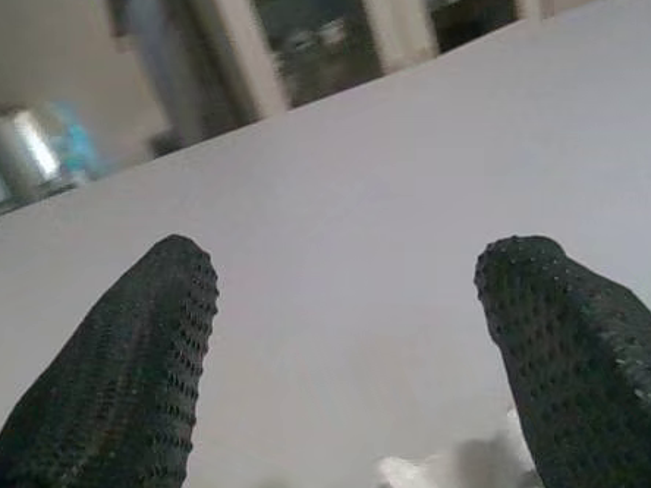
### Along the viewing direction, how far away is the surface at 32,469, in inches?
2 inches.

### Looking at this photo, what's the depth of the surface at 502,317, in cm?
10 centimeters.

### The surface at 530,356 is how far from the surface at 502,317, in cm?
1 centimeter.

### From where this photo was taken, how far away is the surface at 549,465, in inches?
3 inches.

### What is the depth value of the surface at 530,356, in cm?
9 centimeters.

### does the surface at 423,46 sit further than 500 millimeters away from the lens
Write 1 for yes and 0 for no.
1

